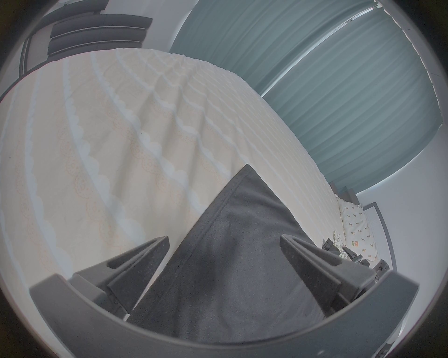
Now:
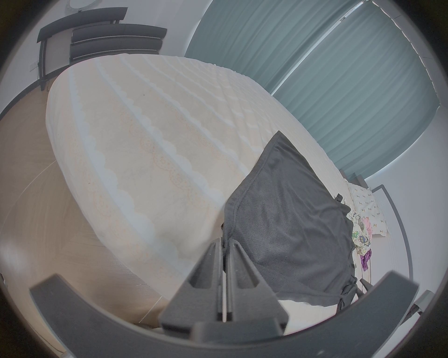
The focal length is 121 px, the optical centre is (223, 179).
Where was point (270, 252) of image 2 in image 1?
out of view
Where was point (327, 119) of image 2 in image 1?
[322, 127]
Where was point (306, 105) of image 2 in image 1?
[301, 110]
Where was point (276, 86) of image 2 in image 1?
[267, 87]
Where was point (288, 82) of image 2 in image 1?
[282, 82]
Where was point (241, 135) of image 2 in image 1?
[125, 216]
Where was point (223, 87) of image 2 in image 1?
[164, 87]
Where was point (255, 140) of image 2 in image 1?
[164, 219]
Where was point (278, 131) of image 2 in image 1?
[246, 167]
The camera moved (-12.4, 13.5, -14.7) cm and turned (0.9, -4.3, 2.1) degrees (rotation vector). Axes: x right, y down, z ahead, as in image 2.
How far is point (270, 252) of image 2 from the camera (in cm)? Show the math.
Same point in image 1: out of view, so can't triangulate
Depth by eye ≈ 12.8 cm
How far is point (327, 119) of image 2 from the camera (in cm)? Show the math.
Same point in image 1: (322, 127)
Lens distortion: too large to triangulate
Depth by eye ≈ 110.2 cm
